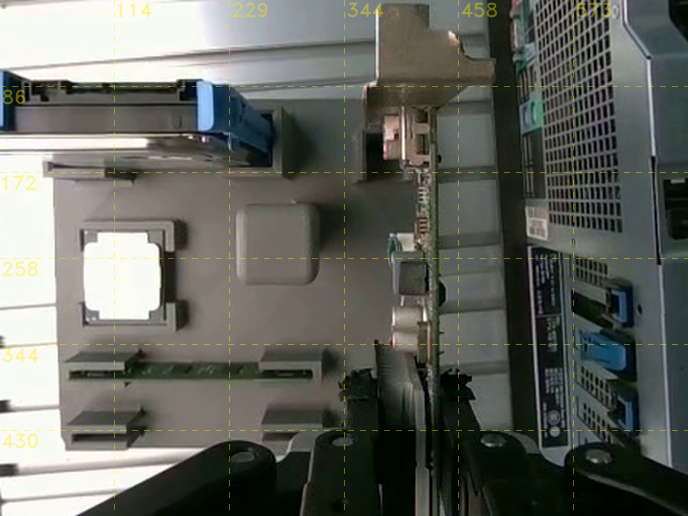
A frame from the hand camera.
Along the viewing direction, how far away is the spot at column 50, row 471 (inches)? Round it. 15
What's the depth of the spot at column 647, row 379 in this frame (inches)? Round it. 8
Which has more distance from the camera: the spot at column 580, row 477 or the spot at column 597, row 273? spot at column 597, row 273
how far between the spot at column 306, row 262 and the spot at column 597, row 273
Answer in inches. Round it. 6
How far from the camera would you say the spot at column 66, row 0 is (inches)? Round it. 14
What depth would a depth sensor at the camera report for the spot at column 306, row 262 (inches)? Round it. 9
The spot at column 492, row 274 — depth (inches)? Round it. 14
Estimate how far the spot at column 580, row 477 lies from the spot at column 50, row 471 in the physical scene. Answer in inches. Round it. 15
